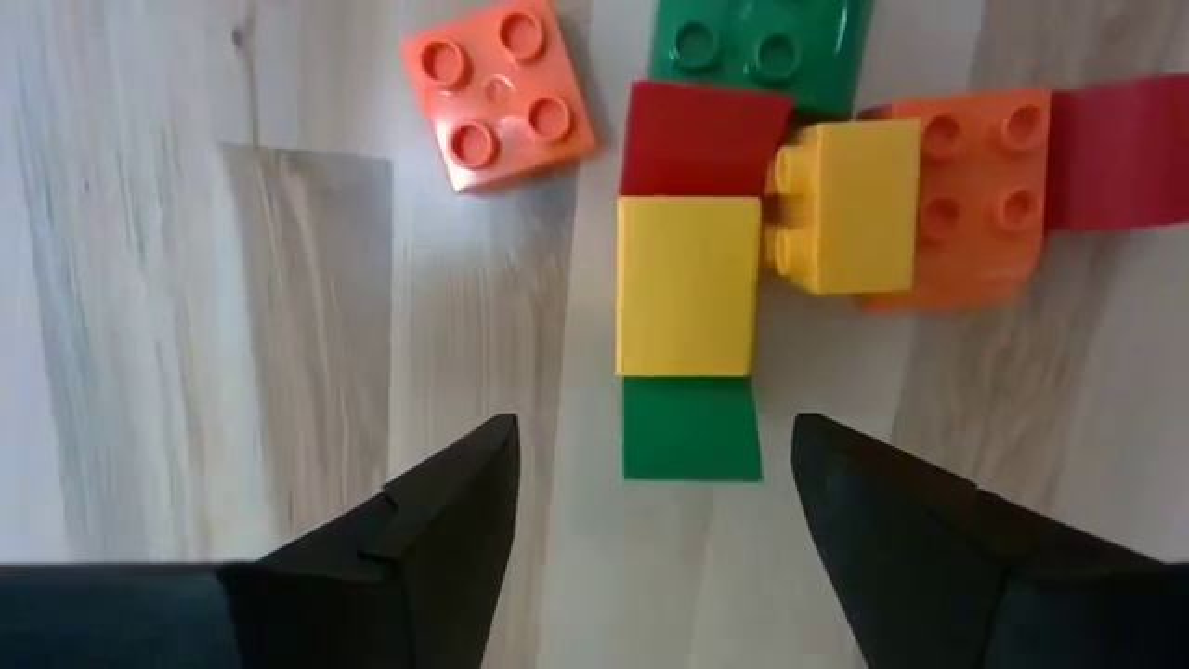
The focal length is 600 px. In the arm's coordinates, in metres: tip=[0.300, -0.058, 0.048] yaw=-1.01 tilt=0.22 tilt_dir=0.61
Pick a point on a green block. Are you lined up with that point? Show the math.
Green block: pixel (692, 435)
Spot straight below the gripper: (648, 414)
Offset right in the picture ≈ 0.009 m
Offset up in the picture ≈ -0.004 m
Picture right, in the arm's axes = (cos(yaw), sin(yaw)) = (cos(-1.01), sin(-1.01)) = (0.532, -0.847)
Picture up, in the arm's axes = (-sin(yaw), cos(yaw)) = (0.847, 0.532)
Move = offset right · picture right + offset up · picture up = 0.009 · (0.532, -0.847) + (-0.004) · (0.847, 0.532) = (0.001, -0.010) m
Goal = tip + move = (0.300, -0.058) + (0.001, -0.010) = (0.301, -0.068) m
Distance to move = √(0.001² + (-0.010)²) = 0.010 m
Lined up (within 0.02 m)? 0.010 < 0.02, so yes
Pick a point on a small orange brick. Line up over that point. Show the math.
Small orange brick: pixel (489, 67)
Spot straight below the gripper: (648, 414)
Offset right in the picture ≈ -0.032 m
Offset up in the picture ≈ 0.071 m
Picture right, in the arm's axes = (cos(yaw), sin(yaw)) = (cos(-1.01), sin(-1.01)) = (0.532, -0.847)
Picture up, in the arm's axes = (-sin(yaw), cos(yaw)) = (0.847, 0.532)
Move = offset right · picture right + offset up · picture up = -0.032 · (0.532, -0.847) + 0.071 · (0.847, 0.532) = (0.043, 0.065) m
Goal = tip + move = (0.300, -0.058) + (0.043, 0.065) = (0.343, 0.007) m
Distance to move = √(0.043² + 0.065²) = 0.078 m
Lined up already (within 0.02 m)? 0.078 ≥ 0.02, so no
